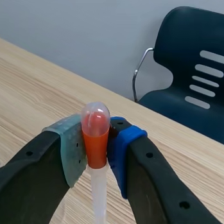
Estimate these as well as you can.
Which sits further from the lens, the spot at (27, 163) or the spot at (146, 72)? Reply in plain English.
The spot at (146, 72) is the farther one.
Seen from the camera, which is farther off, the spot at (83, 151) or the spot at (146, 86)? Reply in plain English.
The spot at (146, 86) is farther.
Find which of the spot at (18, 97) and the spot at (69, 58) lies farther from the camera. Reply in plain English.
The spot at (69, 58), it's more distant.
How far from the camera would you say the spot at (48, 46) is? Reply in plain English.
About 1073 mm from the camera.
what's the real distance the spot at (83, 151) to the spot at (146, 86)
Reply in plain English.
1081 mm
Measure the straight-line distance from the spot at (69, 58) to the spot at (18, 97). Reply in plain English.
Approximately 665 mm.
